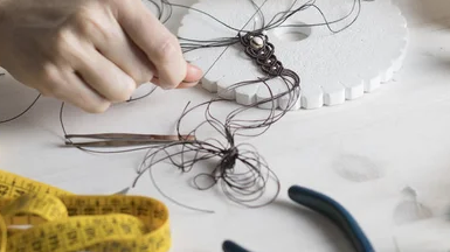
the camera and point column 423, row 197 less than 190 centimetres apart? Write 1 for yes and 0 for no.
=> 1
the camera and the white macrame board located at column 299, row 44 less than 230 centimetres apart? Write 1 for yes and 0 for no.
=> 1
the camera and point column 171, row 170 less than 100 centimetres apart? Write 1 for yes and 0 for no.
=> 1
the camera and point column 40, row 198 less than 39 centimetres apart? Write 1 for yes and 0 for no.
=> 0
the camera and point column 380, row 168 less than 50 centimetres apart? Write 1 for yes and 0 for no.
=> 0
